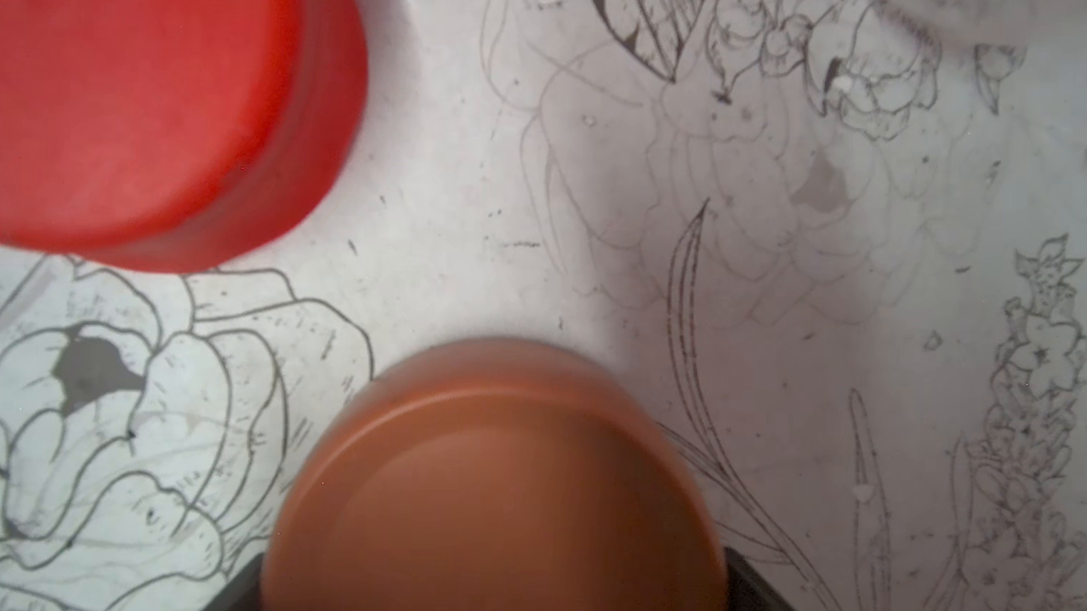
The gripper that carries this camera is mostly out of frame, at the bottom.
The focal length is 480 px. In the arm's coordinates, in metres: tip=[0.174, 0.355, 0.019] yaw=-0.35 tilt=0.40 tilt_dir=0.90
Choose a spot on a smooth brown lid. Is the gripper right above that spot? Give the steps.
Smooth brown lid: pixel (497, 547)
Going straight down, the gripper lands at: (494, 581)
Error right in the picture ≈ 0.000 m
Error up in the picture ≈ 0.012 m
Picture right, in the arm's axes = (cos(yaw), sin(yaw)) = (cos(-0.35), sin(-0.35)) = (0.939, -0.343)
Picture up, in the arm's axes = (-sin(yaw), cos(yaw)) = (0.343, 0.939)
Move = error right × picture right + error up × picture up = 0.000 × (0.939, -0.343) + 0.012 × (0.343, 0.939) = (0.004, 0.011) m
New position = tip + move = (0.174, 0.355) + (0.004, 0.011) = (0.178, 0.366) m
Distance to move = √(0.004² + 0.011²) = 0.012 m
Lined up (within 0.02 m)? 0.012 < 0.02, so yes
